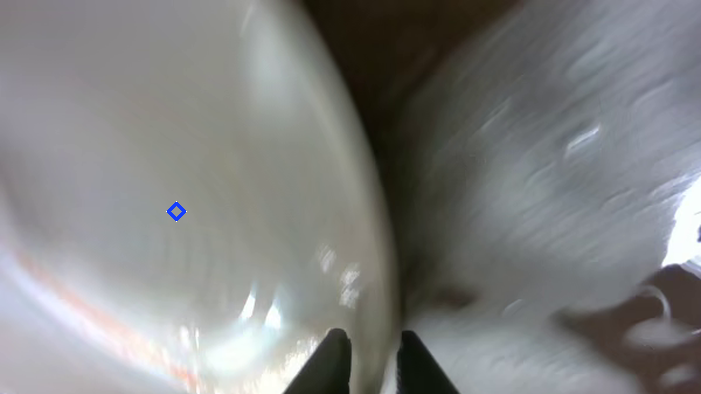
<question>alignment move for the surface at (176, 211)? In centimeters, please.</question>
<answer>left: 5.8cm / up: 2.4cm</answer>
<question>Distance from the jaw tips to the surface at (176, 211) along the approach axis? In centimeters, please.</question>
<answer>roughly 3.0cm</answer>
